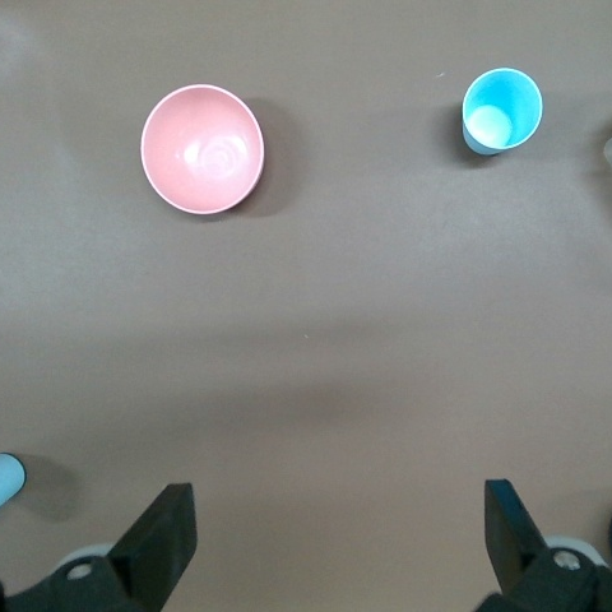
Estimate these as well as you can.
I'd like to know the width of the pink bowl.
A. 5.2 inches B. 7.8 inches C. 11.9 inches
A.
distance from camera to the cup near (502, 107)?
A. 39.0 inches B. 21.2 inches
B.
